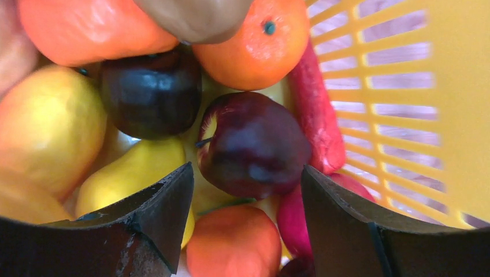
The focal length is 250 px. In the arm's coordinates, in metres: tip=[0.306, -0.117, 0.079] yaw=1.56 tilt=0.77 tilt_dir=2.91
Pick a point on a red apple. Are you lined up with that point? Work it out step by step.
Red apple: at (254, 153)
Spot straight below the gripper: (247, 169)
Gap right in the picture ≈ 0.004 m
Gap up in the picture ≈ 0.010 m
Picture right, in the arm's axes = (cos(yaw), sin(yaw)) = (cos(1.56), sin(1.56)) = (0.011, 1.000)
Picture up, in the arm's axes = (-sin(yaw), cos(yaw)) = (-1.000, 0.011)
Move = gap right * picture right + gap up * picture up = 0.004 * (0.011, 1.000) + 0.010 * (-1.000, 0.011) = (-0.010, 0.004) m
Goal = tip + move = (0.306, -0.117) + (-0.010, 0.004) = (0.296, -0.113) m
Length of the move = sqrt((-0.010)^2 + 0.004^2) = 0.011 m
Lined up (within 0.02 m)? 0.011 < 0.02, so yes
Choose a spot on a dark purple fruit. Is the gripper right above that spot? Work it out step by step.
Dark purple fruit: at (152, 92)
Spot straight below the gripper: (247, 169)
Gap right in the picture ≈ -0.053 m
Gap up in the picture ≈ 0.044 m
Picture right, in the arm's axes = (cos(yaw), sin(yaw)) = (cos(1.56), sin(1.56)) = (0.011, 1.000)
Picture up, in the arm's axes = (-sin(yaw), cos(yaw)) = (-1.000, 0.011)
Move = gap right * picture right + gap up * picture up = -0.053 * (0.011, 1.000) + 0.044 * (-1.000, 0.011) = (-0.045, -0.053) m
Goal = tip + move = (0.306, -0.117) + (-0.045, -0.053) = (0.261, -0.170) m
Length of the move = sqrt((-0.045)^2 + (-0.053)^2) = 0.070 m
Lined up (within 0.02 m)? 0.070 >= 0.02, so no
